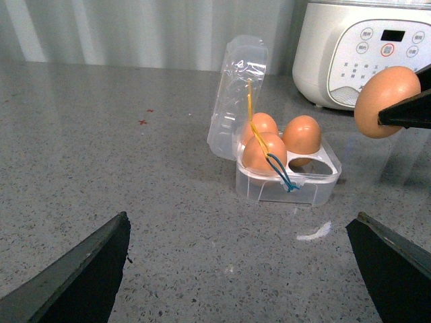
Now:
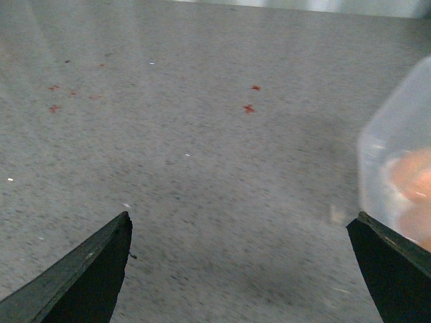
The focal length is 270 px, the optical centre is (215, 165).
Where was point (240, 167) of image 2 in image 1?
[131, 155]
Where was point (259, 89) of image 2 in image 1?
[153, 111]
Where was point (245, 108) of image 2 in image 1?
[140, 121]
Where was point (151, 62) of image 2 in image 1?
[58, 99]
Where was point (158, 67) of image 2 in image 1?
[64, 101]
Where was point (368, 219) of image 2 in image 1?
on the gripper
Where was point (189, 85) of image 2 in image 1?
[92, 111]
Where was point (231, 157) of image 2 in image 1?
[123, 150]
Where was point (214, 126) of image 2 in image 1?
[111, 133]
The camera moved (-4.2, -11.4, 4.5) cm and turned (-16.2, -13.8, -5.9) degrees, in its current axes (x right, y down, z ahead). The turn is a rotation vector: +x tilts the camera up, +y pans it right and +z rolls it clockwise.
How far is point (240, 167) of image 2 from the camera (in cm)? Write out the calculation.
In image 1: (131, 155)
Lens distortion: small
With the camera's turn undone = (131, 155) rotated by (16.2, 13.8, 5.9) degrees = (202, 72)
Shift in y = 72 - 167 = -95 px
Pixels from centre = 72 - 165 = -93 px
Depth = (focal length × move down - pixels from centre × move ahead) / shift = (270 × (-11.4) - (-93) × 4.5) / (-95) = (-3078 - (-418.5)) / (-95) = -2659.5 / (-95) = 28.0 cm
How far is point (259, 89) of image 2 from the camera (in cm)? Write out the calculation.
In image 1: (153, 111)
Lens distortion: small
With the camera's turn undone = (153, 111) rotated by (16.2, 13.8, 5.9) degrees = (227, 23)
Shift in y = 23 - 89 = -66 px
Pixels from centre = 23 - 165 = -142 px
Depth = (focal length × move down - pixels from centre × move ahead) / shift = (270 × (-11.4) - (-142) × 4.5) / (-66) = (-3078 - (-639)) / (-66) = -2439 / (-66) = 37.0 cm
